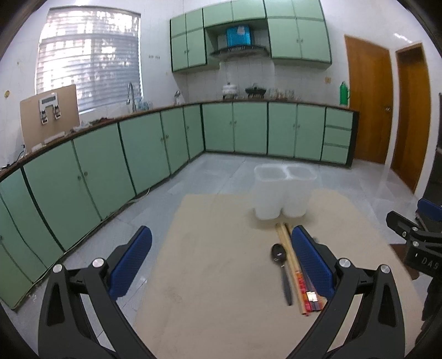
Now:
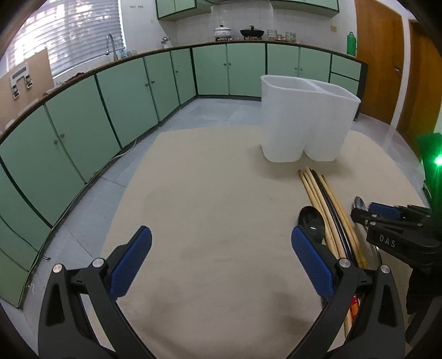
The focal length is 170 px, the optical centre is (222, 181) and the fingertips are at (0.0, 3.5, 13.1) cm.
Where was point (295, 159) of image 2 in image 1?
[275, 216]
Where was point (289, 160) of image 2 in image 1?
[271, 217]
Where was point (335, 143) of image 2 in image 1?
[302, 203]
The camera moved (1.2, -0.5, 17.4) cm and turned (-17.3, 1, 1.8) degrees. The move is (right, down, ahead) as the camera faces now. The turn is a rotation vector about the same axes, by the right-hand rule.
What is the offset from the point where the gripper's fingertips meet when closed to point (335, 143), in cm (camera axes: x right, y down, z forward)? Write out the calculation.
Match in image 1: (302, 203)
Lens distortion: too large to triangulate
Estimated depth ≈ 22.2 cm
Right of the camera ≈ 17.9 cm
Down from the camera ≈ -6.0 cm
Offset = (right, down, depth) − fingertips = (17.9, -6.0, 22.2) − (0.0, 3.5, 13.1) = (17.9, -9.5, 9.1) cm
Between the fingers? no
